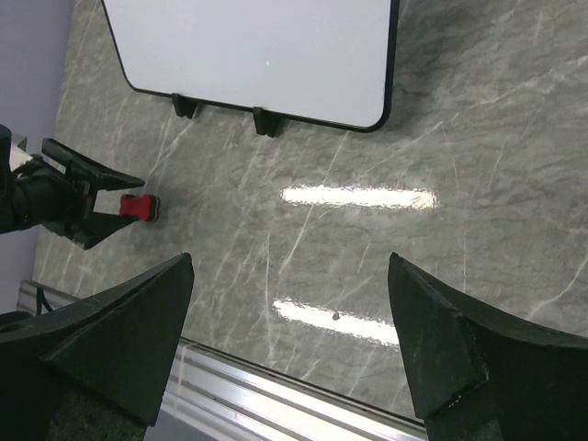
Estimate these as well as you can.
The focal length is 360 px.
**Question:** Give the horizontal offset in the image from the fingertips to the whiteboard located at <313, 60>. In inches, please. Number only. Positive means left.
**Answer:** -0.6

**Question:** I need the approach-axis distance from the fingertips to the whiteboard located at <313, 60>. In inches, please. Number only.
**Answer:** 9.6

